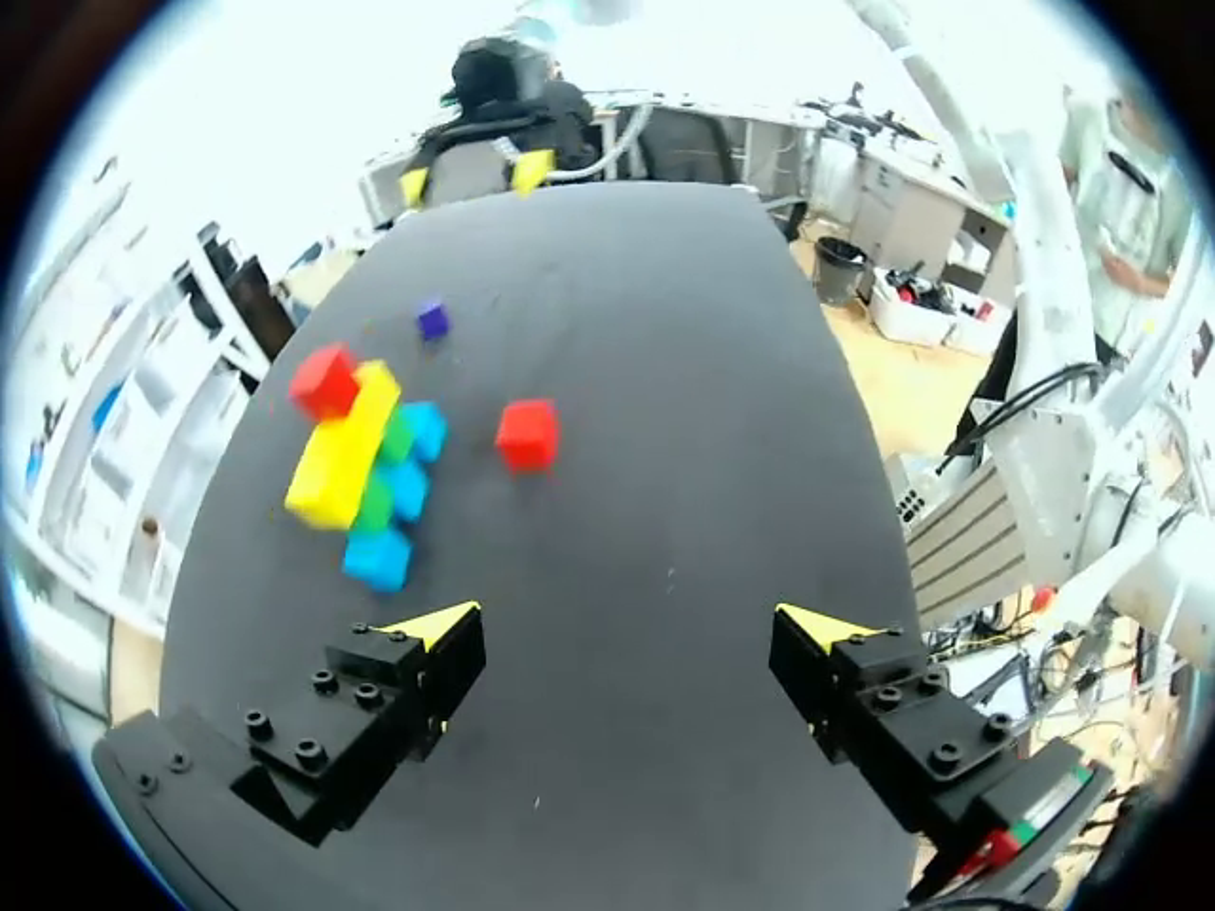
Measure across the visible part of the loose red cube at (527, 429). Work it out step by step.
Real span ≈ 4.7 cm
Opposite edges: (527, 401), (527, 471)
Apparent span = 471 - 401 = 70 px
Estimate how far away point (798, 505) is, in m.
0.241
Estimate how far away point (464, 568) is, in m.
0.228
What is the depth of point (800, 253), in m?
1.883
